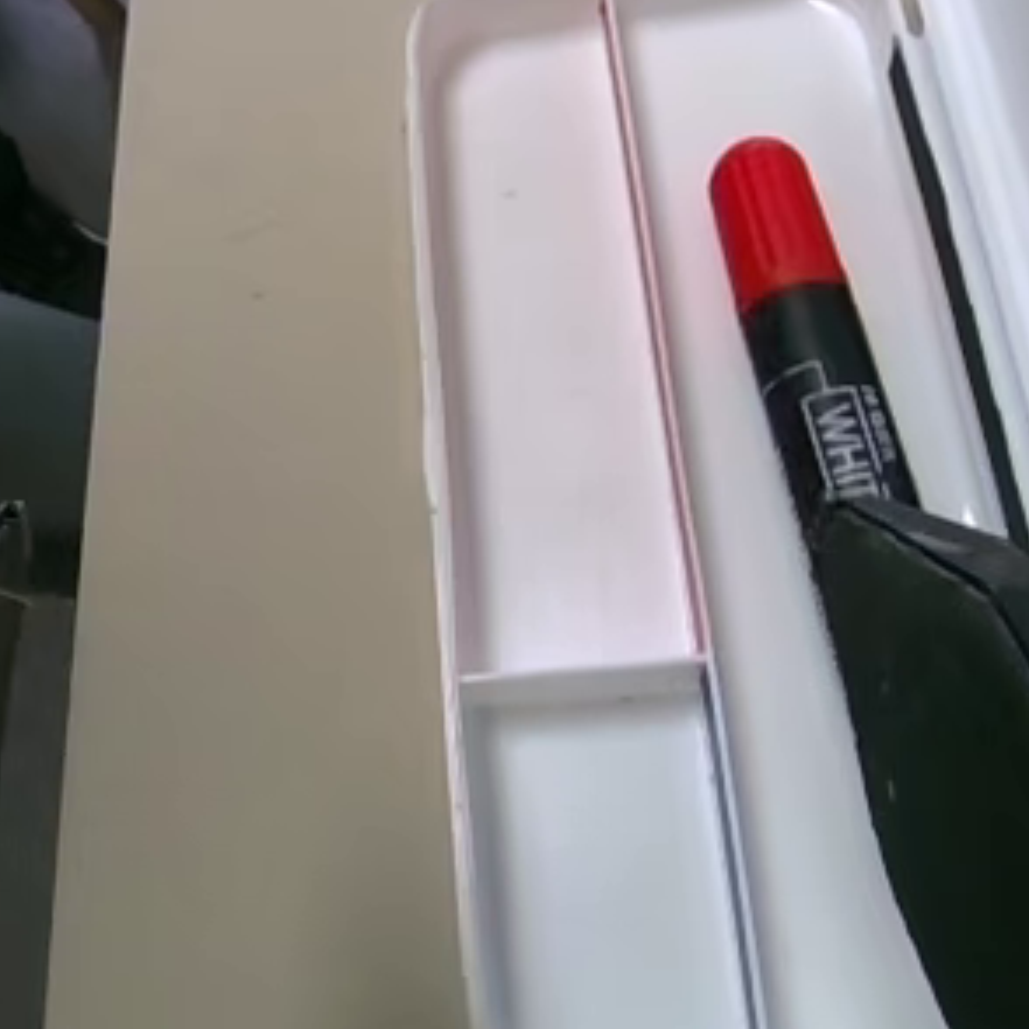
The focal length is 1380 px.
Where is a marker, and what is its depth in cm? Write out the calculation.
Location: (813, 369)
Edge pixels: (751, 347), (854, 313)
Apparent span = √((854 − 751)² + (347 − 313)²) = 108 px
Physical span ≈ 1.6 cm
Depth = focal length × physical span ÷ apparent span = 1380 × 1.6 ÷ 108 = 20.4 cm
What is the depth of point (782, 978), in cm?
18.7
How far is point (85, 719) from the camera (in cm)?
23.0
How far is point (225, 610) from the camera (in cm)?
23.3
